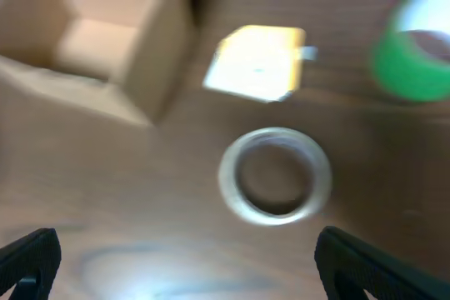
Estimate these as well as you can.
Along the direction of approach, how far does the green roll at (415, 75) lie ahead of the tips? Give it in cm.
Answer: ~17.5 cm
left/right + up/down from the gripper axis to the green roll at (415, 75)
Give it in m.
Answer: Right 0.204 m / up 0.031 m
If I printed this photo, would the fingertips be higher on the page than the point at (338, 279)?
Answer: Yes
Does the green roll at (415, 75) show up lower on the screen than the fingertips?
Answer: No
